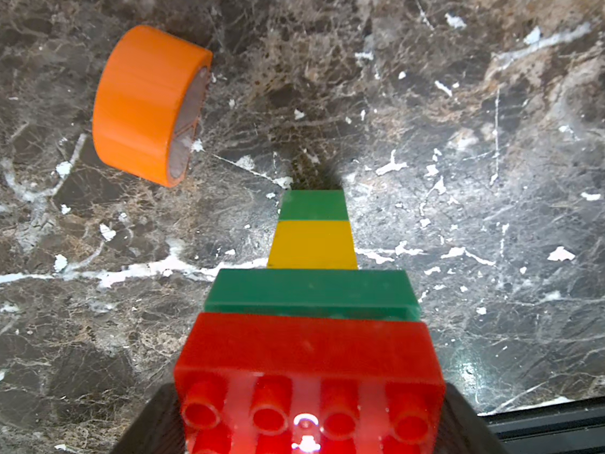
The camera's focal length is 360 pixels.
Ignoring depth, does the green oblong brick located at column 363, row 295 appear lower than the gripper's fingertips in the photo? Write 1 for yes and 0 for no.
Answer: 0.
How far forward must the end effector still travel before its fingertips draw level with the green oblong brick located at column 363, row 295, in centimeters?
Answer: 2.2 cm.
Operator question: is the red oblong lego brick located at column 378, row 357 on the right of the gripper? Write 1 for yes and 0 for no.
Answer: 1
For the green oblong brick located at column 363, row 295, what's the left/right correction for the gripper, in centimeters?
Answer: Right: 1.8 cm.
